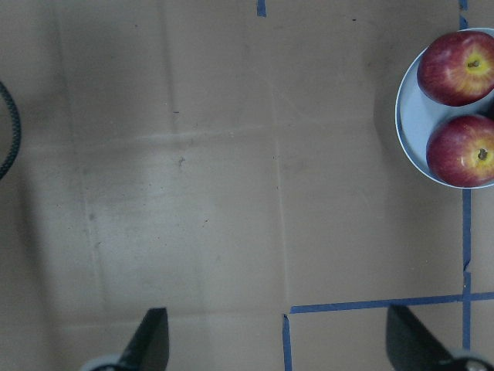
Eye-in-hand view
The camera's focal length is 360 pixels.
> The apple near [455, 73] is on the left or the right of the end effector?
Measured against the claw, the apple near [455, 73] lies right.
> I need to center on the plate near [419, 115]. Shift left or right?
With the gripper as reference, the plate sits to the right.
> Identify whether the end effector should move up or down in the wrist image to point at the plate.
In the camera picture, the jaws need to travel toward the plate by going up.
